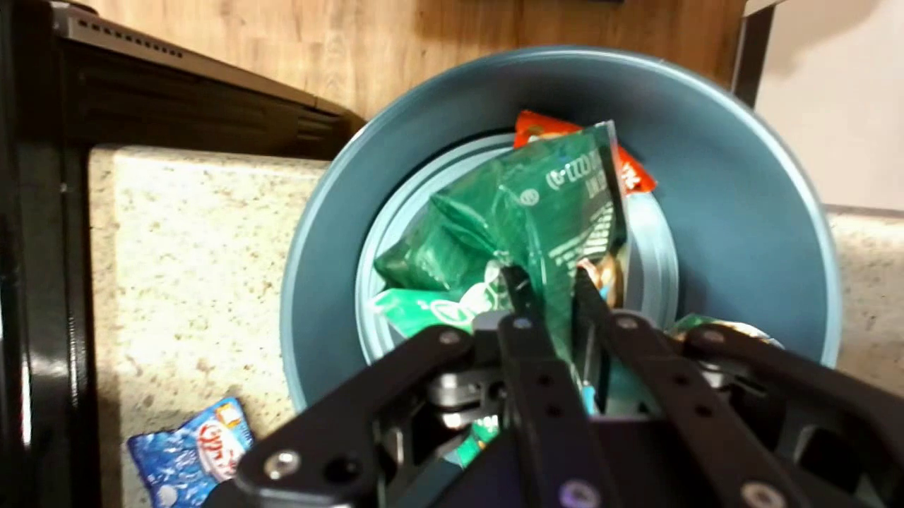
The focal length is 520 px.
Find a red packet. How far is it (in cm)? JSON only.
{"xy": [534, 125], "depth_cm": 29.0}
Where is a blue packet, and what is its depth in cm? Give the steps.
Position in the image: (186, 457)
Opposite edges: (142, 481), (252, 436)
Apparent span = sqrt((252 - 142)^2 + (481 - 436)^2) = 119 px
Actual span ≈ 9.7 cm
Distance = focal length * actual span / apparent span = 520 * 9.7 / 119 = 42.4 cm
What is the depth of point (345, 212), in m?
0.297
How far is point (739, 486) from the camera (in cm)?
7.1
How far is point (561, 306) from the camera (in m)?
0.151
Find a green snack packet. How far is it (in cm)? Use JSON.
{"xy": [528, 214], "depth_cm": 15.1}
